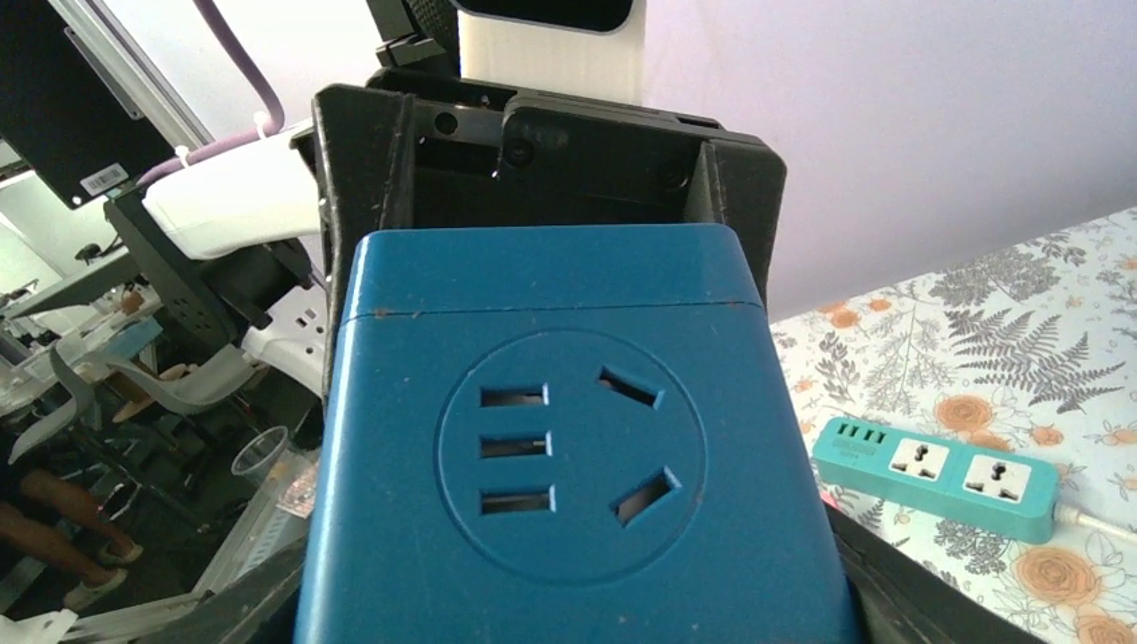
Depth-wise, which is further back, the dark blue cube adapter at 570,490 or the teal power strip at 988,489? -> the teal power strip
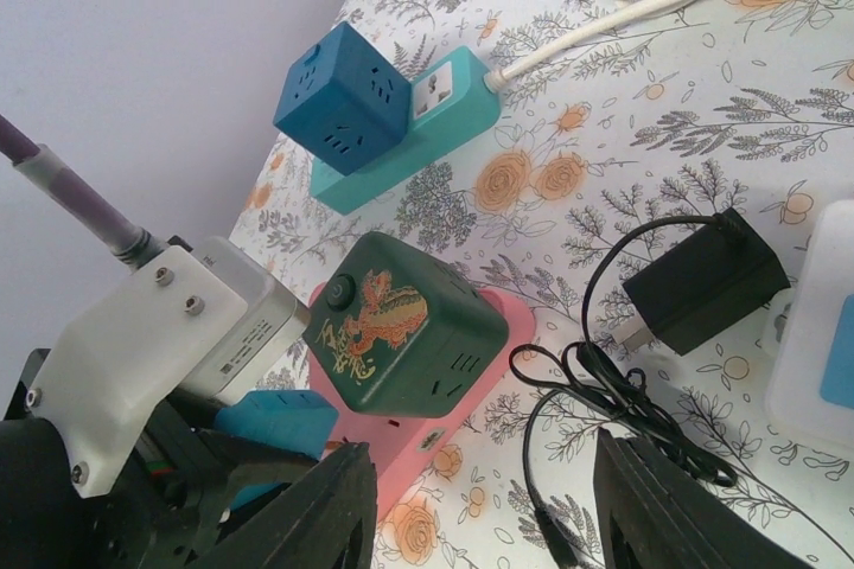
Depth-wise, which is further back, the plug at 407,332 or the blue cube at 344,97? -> the blue cube
